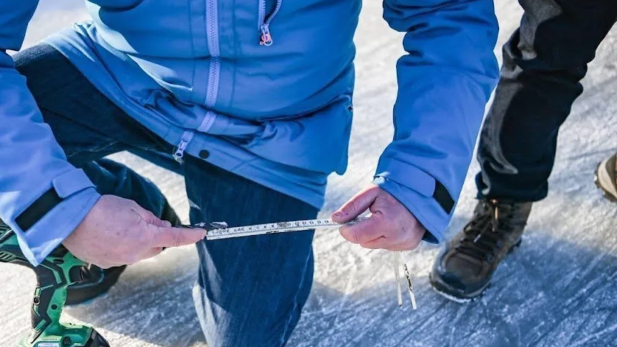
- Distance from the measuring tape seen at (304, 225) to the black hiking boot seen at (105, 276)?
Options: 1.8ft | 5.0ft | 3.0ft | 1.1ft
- 1.1ft
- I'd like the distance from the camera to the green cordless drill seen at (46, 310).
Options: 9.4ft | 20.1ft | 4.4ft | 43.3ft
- 4.4ft
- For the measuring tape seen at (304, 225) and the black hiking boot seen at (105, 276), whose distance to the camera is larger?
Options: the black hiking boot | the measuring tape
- the black hiking boot
